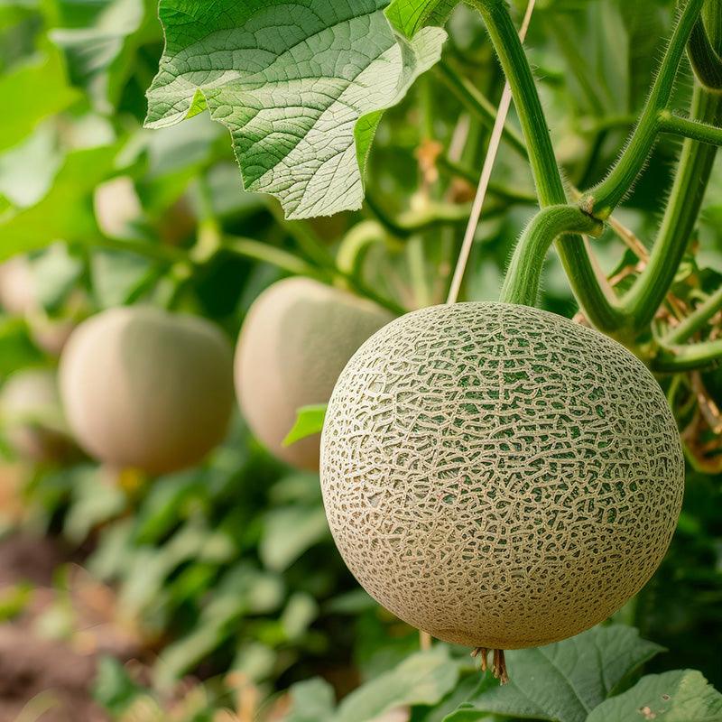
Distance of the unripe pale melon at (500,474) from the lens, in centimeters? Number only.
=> 49.0
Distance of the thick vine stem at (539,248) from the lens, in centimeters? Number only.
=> 52.7
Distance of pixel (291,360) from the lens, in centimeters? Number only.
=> 79.9
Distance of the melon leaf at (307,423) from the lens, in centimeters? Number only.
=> 62.8
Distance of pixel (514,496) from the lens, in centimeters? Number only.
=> 48.9
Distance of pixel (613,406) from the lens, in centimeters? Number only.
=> 50.5
